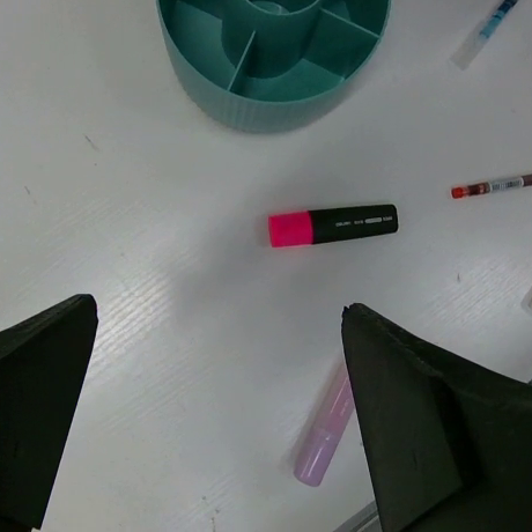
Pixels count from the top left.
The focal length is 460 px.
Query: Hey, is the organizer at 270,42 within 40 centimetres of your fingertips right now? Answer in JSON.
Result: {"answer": true}
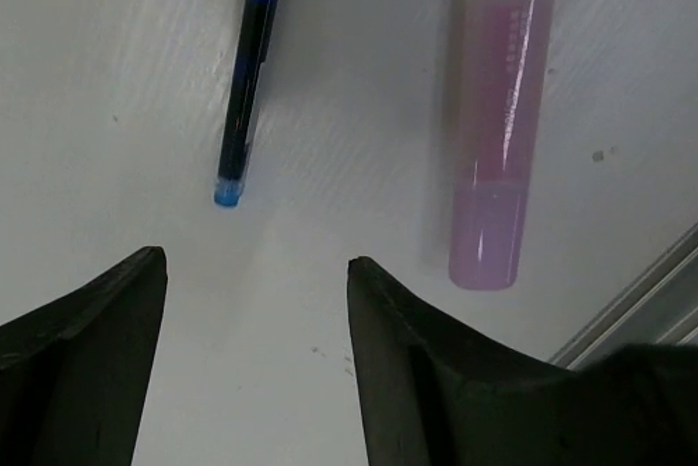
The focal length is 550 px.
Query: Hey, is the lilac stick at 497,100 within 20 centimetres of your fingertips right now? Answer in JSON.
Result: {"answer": true}
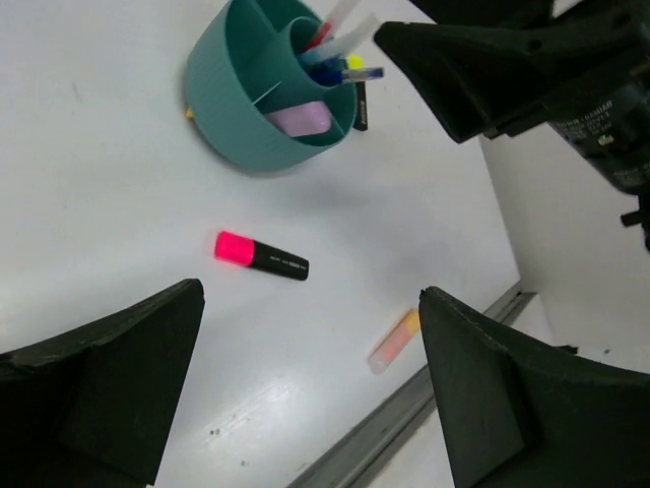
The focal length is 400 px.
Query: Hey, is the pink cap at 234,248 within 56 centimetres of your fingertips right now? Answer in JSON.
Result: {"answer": true}
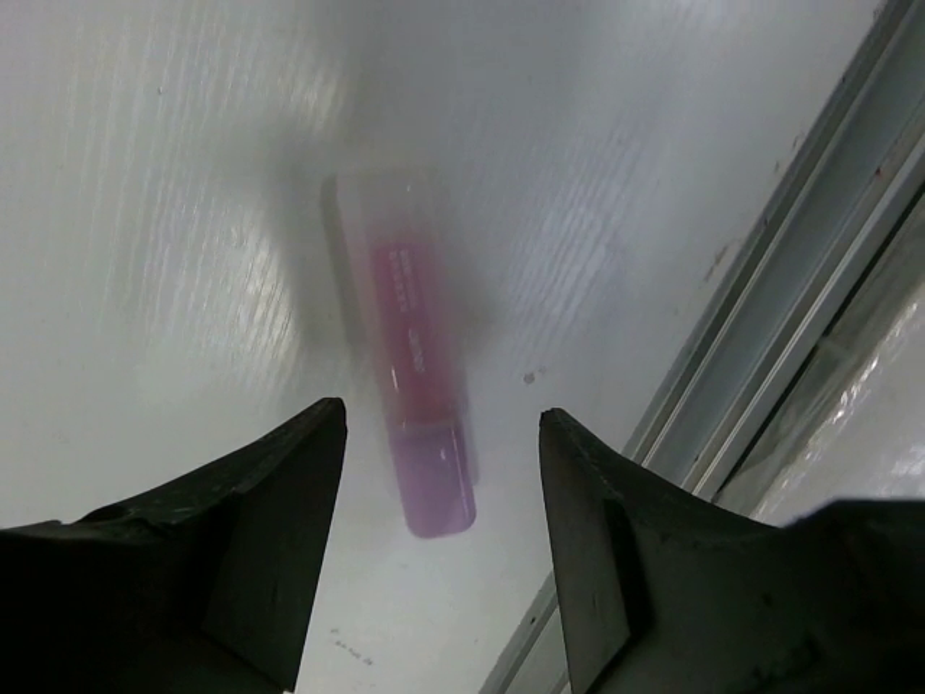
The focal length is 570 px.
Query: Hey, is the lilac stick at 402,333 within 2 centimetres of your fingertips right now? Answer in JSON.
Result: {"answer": false}
